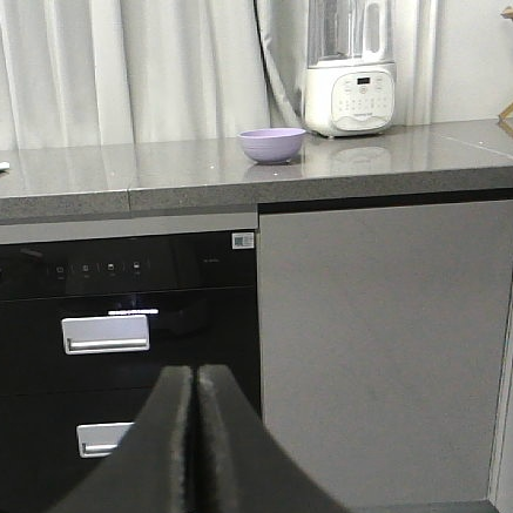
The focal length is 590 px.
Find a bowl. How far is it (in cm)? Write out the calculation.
Location: (274, 146)
Endpoints: (241, 146), (301, 146)
Size in pixels = 301 - 241 = 60 px
True size: about 11.5 cm
Distance = focal length * true size / size in pixels = 590 * 11.5 / 60 = 113.1 cm
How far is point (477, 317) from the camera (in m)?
1.112
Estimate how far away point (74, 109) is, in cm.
161.0
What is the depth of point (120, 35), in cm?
153.7
